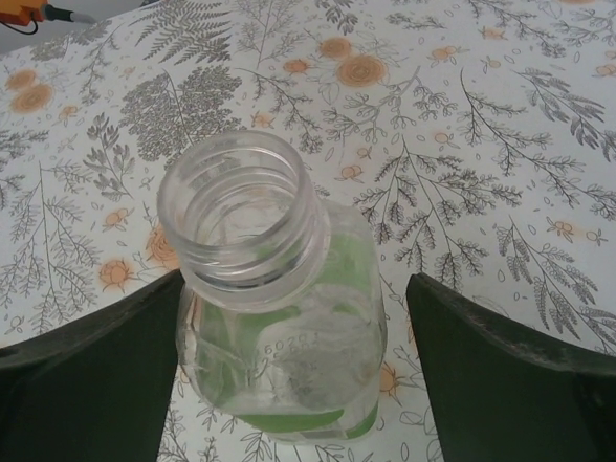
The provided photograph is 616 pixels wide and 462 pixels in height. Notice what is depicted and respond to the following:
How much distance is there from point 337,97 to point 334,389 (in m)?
0.261

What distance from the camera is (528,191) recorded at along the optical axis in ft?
0.828

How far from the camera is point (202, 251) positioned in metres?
0.078

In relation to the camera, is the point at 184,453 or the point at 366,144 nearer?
the point at 184,453

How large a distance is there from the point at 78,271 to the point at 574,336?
0.290 m

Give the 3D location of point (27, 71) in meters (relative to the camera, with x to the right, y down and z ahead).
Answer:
(-0.285, -0.162, 0.410)

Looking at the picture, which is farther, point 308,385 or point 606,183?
point 606,183

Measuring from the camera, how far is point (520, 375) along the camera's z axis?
0.074 meters

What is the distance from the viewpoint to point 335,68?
34.3 cm

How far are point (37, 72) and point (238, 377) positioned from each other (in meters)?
0.441

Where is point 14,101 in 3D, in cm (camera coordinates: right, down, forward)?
(-28.0, -12.4, 38.6)

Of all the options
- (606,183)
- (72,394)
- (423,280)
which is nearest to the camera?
(72,394)

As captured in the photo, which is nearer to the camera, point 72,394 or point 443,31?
point 72,394

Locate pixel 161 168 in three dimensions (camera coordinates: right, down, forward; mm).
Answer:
(-110, -47, 308)

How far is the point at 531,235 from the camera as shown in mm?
236

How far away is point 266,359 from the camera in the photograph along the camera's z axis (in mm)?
102

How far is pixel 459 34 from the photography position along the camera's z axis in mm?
345

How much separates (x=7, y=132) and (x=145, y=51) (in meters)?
0.144

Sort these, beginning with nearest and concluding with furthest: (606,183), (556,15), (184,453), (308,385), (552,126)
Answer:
(308,385) → (184,453) → (606,183) → (552,126) → (556,15)

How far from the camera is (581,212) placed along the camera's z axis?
0.239 m

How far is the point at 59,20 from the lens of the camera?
1.608ft

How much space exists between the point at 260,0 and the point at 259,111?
17.2cm

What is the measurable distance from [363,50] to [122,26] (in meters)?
0.266
